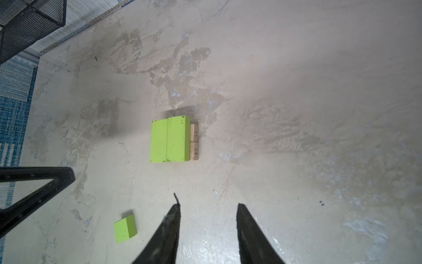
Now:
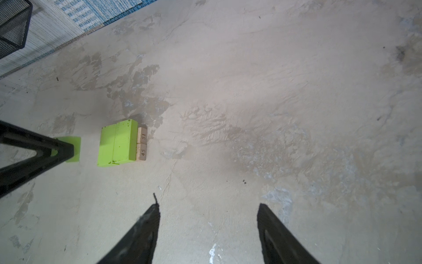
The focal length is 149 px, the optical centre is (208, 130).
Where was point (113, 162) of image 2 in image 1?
[167, 160]
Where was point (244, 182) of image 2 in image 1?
[322, 204]
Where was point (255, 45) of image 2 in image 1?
[348, 26]
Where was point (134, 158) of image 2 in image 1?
[189, 158]
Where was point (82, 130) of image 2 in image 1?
[127, 117]
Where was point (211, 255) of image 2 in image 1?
out of view
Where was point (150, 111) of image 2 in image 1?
[200, 104]
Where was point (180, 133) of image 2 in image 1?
[238, 135]
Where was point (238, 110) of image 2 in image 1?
[317, 115]
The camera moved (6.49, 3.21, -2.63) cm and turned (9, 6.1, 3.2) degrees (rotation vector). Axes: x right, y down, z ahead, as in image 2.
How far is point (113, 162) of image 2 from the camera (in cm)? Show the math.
Same point in image 1: (167, 160)
Lens distortion: small
Without the rotation = (167, 160) rotated by (-9, -6.1, -3.2) degrees = (149, 190)
Parallax in x = 149 - 113 = 36 px
Pixels from centre = 149 - 208 = -59 px
Depth = (focal length * move right - pixels from centre * move ahead) / parallax = (149 * 6.49 - (-59) * (-2.63)) / 36 = (967.01 - 155.17) / 36 = 811.84 / 36 = 22.6 cm
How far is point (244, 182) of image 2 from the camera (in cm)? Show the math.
Same point in image 1: (322, 204)
Lens distortion: small, but non-square pixels can throw off triangulation
Estimated depth: about 18.6 cm
